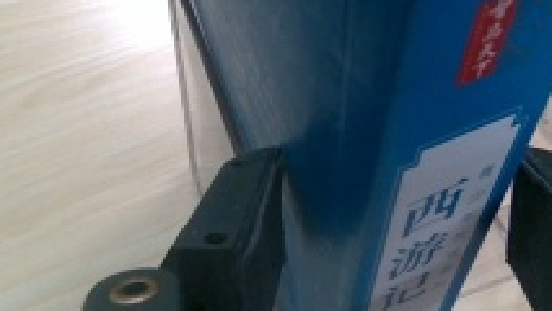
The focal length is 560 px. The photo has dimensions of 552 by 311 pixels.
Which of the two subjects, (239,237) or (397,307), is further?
(397,307)

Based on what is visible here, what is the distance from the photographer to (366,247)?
0.086 meters

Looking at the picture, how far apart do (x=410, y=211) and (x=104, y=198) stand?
24.7cm

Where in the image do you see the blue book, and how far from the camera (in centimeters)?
[353,104], 7.2 centimeters

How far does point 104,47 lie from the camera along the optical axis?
372mm

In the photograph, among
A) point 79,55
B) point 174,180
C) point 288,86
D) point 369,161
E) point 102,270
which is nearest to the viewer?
point 369,161

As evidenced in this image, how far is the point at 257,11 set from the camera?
11.1 cm

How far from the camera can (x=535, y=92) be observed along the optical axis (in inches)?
2.82

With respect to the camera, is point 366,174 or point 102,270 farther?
point 102,270

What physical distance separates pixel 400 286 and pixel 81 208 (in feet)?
0.767

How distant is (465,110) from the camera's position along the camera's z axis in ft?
0.226

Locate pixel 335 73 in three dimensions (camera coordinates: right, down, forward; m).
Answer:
(0.008, -0.011, 0.074)

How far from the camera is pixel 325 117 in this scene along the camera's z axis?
8.3cm

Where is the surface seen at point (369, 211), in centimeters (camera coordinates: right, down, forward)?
(1.4, 0.8, 8.0)

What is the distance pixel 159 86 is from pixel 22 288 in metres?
0.141

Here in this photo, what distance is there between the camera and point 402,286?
0.099m

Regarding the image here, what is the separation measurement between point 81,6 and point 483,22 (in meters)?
0.377

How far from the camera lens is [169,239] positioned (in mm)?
292
